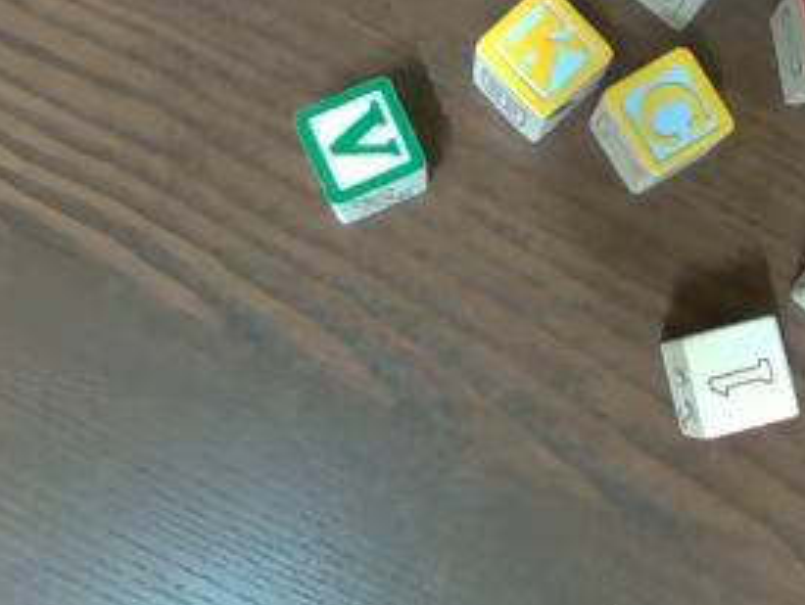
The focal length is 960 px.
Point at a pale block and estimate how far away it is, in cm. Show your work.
Position in the image: (730, 368)
Endpoints: (717, 329), (742, 428)
Span in the image = √((742 − 717)² + (428 − 329)²) = 102 px
Real span ≈ 3.0 cm
Depth = focal length × real span ÷ span in the image = 960 × 3.0 ÷ 102 = 28.2 cm
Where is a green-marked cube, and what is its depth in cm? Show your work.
Position in the image: (356, 130)
Endpoints: (340, 96), (387, 203)
Span in the image = √((387 − 340)² + (203 − 96)²) = 117 px
Real span ≈ 3.3 cm
Depth = focal length × real span ÷ span in the image = 960 × 3.3 ÷ 117 = 27.1 cm
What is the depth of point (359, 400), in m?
0.301
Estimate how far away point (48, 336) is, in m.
0.297
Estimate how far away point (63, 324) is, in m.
0.297
